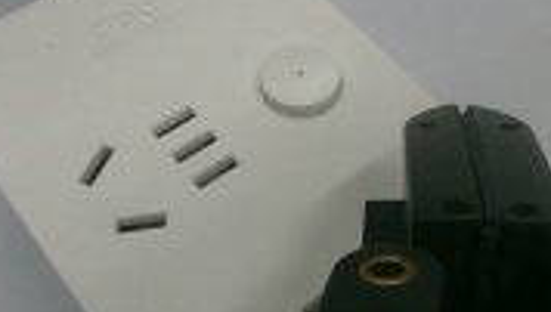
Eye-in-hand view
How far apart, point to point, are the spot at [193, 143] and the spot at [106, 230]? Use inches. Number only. 0.8
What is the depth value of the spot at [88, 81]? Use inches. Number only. 5.1
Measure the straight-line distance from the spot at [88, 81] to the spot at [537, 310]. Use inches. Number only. 3.5
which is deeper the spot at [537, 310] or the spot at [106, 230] spot at [106, 230]
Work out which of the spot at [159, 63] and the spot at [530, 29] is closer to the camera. spot at [159, 63]
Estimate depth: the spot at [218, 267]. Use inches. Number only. 4.2
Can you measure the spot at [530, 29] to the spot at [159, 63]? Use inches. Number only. 3.8
